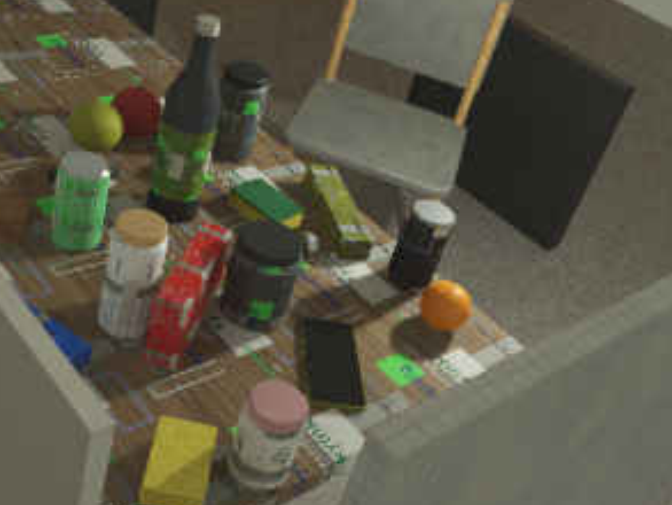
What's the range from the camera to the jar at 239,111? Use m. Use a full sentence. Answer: The distance from the camera to the jar at 239,111 is 1.4m.
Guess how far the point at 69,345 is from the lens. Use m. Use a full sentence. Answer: The camera sees the point at 69,345 at a depth of 1.0m.
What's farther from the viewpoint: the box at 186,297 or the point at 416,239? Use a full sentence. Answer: Of the two, the box at 186,297 and the point at 416,239, the farther is the point at 416,239.
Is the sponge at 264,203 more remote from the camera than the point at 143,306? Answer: Yes
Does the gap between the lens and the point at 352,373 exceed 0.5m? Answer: Yes
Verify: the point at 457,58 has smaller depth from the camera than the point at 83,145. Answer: No
